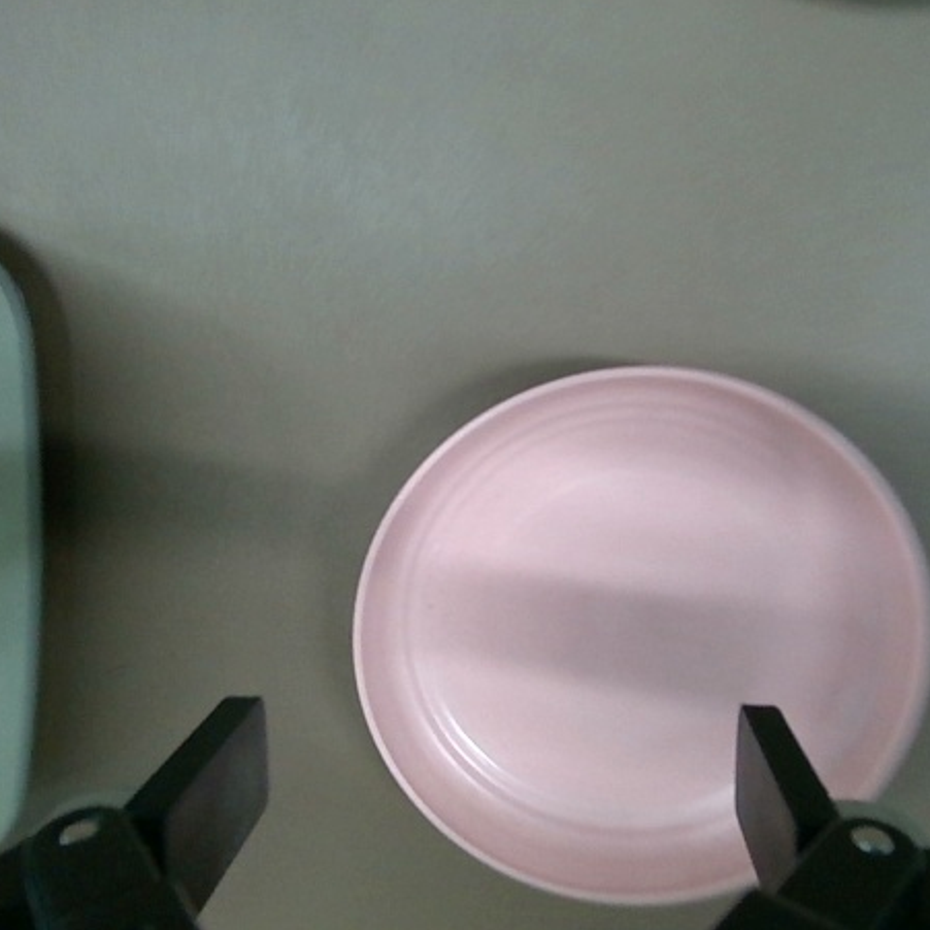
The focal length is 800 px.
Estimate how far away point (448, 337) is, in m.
0.28
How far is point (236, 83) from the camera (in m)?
0.26
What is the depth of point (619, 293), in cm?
27.6
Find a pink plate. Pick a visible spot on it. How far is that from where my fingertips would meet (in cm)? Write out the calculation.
Where the fingertips would meet: at (502, 748), depth ≈ 16.4 cm
Pink plate: at (644, 629), depth ≈ 29.7 cm
Forward = object depth − fingertip depth = 29.7 − 16.4 = 13.3 cm
Right of the fingertips ≈ 4.4 cm
Down from the fingertips ≈ 0.6 cm
Total distance = √(forward² + right² + down²) = √(13.3² + 4.4² + 0.6²) = 14.0 cm
